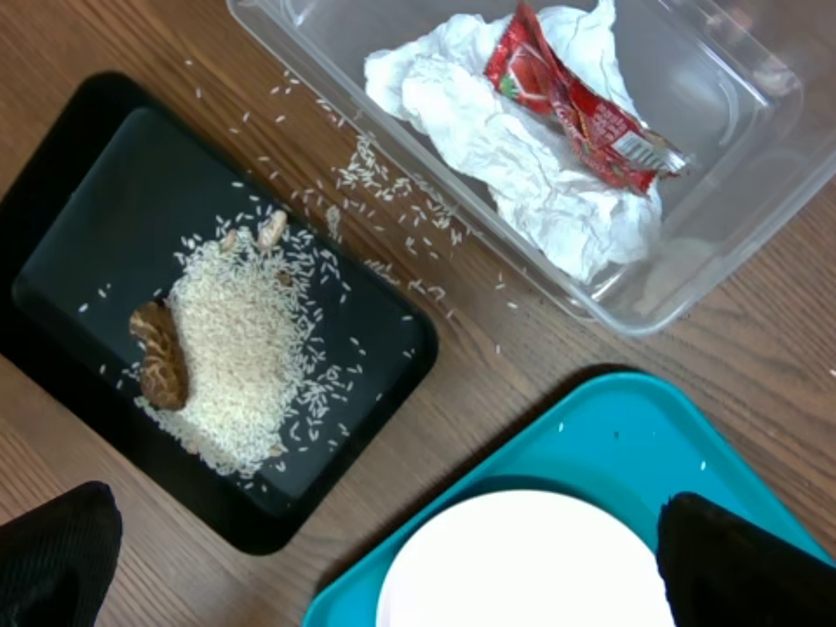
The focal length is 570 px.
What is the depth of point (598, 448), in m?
0.36
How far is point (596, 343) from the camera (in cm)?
35.6
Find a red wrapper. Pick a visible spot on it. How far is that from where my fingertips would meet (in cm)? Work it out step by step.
Where the fingertips would meet: at (388, 517), depth ≈ 9.5 cm
Red wrapper: at (624, 150), depth ≈ 30.0 cm
Forward = object depth - fingertip depth = 30.0 - 9.5 = 20.5 cm
Right of the fingertips ≈ 12.3 cm
Down from the fingertips ≈ -12.2 cm
Total distance = √(forward² + right² + down²) = √(20.5² + 12.3² + (-12.2)²) = 26.8 cm
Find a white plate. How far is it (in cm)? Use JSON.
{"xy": [523, 558], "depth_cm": 36.1}
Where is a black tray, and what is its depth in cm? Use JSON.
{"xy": [124, 188], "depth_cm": 37.5}
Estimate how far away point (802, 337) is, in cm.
34.5
